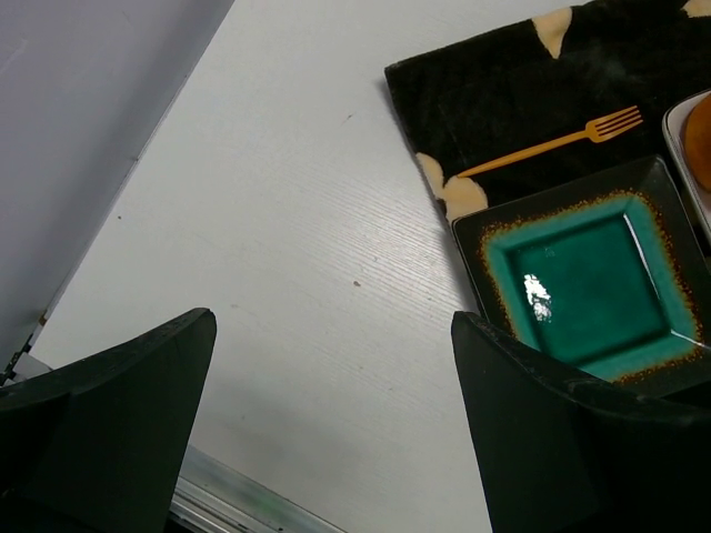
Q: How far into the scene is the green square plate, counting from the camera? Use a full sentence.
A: From the look of it, the green square plate is 40.4 cm from the camera.
